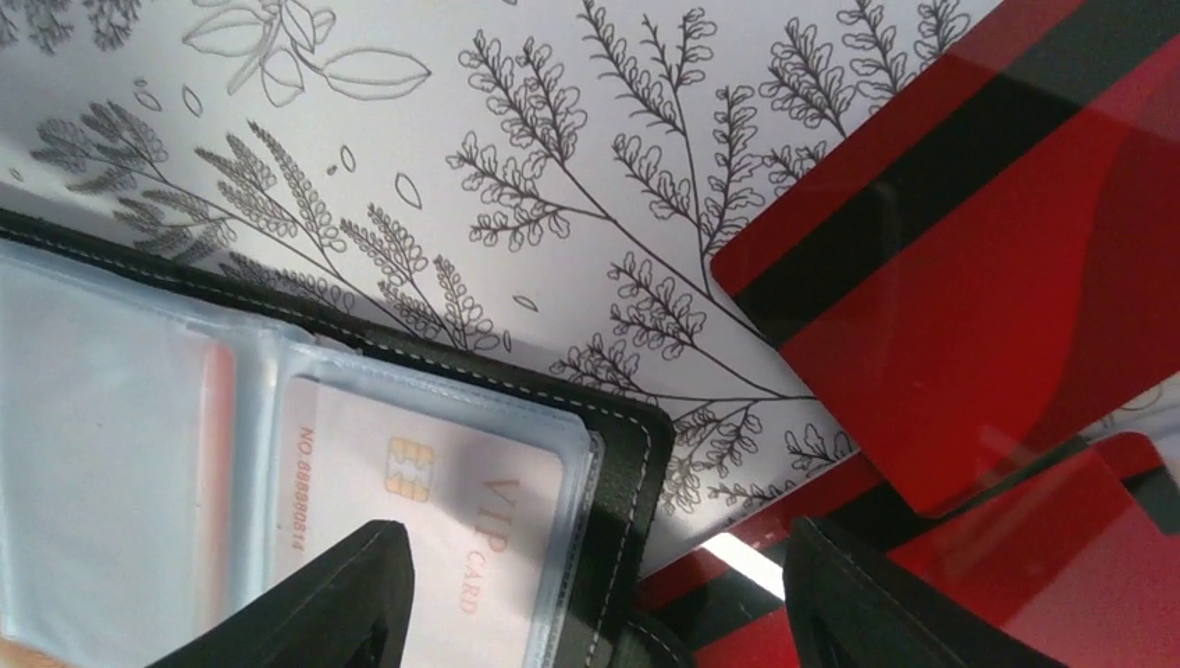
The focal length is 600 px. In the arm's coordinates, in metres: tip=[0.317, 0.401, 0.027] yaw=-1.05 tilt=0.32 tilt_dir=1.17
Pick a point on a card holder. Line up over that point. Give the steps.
Card holder: at (174, 369)
Spot straight below the gripper: (616, 523)
Gap right in the picture ≈ -0.085 m
Gap up in the picture ≈ 0.025 m
Picture right, in the arm's axes = (cos(yaw), sin(yaw)) = (cos(-1.05), sin(-1.05)) = (0.498, -0.867)
Picture up, in the arm's axes = (-sin(yaw), cos(yaw)) = (0.867, 0.498)
Move = gap right × picture right + gap up × picture up = -0.085 × (0.498, -0.867) + 0.025 × (0.867, 0.498) = (-0.021, 0.086) m
Target = tip + move = (0.317, 0.401) + (-0.021, 0.086) = (0.296, 0.487) m
Distance to move = √((-0.021)² + 0.086²) = 0.089 m
Already lined up (within 0.02 m)? 0.089 ≥ 0.02, so no
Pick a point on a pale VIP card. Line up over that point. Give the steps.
Pale VIP card: at (379, 462)
Spot straight below the gripper: (616, 523)
Gap right in the picture ≈ -0.043 m
Gap up in the picture ≈ 0.010 m
Picture right, in the arm's axes = (cos(yaw), sin(yaw)) = (cos(-1.05), sin(-1.05)) = (0.498, -0.867)
Picture up, in the arm's axes = (-sin(yaw), cos(yaw)) = (0.867, 0.498)
Move = gap right × picture right + gap up × picture up = -0.043 × (0.498, -0.867) + 0.010 × (0.867, 0.498) = (-0.013, 0.042) m
Target = tip + move = (0.317, 0.401) + (-0.013, 0.042) = (0.304, 0.443) m
Distance to move = √((-0.013)² + 0.042²) = 0.044 m
Already lined up (within 0.02 m)? 0.044 ≥ 0.02, so no
